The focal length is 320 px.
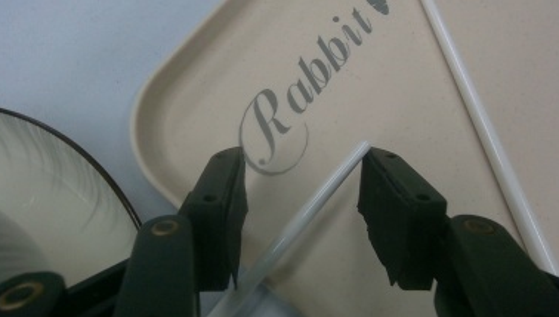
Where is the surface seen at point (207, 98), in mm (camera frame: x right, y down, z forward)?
(-31, -26, 138)

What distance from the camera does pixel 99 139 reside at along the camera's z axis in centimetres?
13.8

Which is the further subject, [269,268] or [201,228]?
[269,268]

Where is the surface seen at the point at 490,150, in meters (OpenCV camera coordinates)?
(0.087, -0.003, 0.133)

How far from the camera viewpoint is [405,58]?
0.14 metres

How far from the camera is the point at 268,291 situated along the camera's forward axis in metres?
0.12

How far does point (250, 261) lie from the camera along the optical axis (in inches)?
4.81

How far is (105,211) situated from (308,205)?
75 mm

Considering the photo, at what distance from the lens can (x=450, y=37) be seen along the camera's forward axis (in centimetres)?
14.3

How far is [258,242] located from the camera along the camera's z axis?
12.4cm

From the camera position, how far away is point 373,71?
140 millimetres

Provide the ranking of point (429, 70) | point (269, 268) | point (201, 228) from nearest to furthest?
point (201, 228) → point (269, 268) → point (429, 70)

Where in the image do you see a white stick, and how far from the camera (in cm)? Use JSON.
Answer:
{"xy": [306, 212], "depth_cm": 12.8}

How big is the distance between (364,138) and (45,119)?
5.56 inches

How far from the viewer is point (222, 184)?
0.08 m

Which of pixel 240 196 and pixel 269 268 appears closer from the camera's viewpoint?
pixel 240 196

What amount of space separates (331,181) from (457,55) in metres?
0.08

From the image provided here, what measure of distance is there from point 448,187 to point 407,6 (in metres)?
0.08
